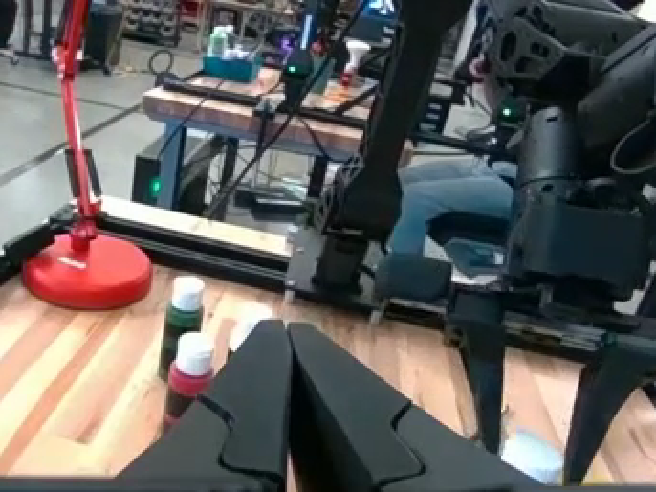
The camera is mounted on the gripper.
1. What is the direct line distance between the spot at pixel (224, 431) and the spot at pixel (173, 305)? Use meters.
around 0.50 m
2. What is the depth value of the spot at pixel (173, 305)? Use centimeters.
around 55 cm
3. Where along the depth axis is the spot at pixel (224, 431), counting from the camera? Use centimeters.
around 7 cm
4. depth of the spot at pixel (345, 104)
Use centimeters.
around 212 cm
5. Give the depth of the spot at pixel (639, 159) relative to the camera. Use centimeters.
around 33 cm
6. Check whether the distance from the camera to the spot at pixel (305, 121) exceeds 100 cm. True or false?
true
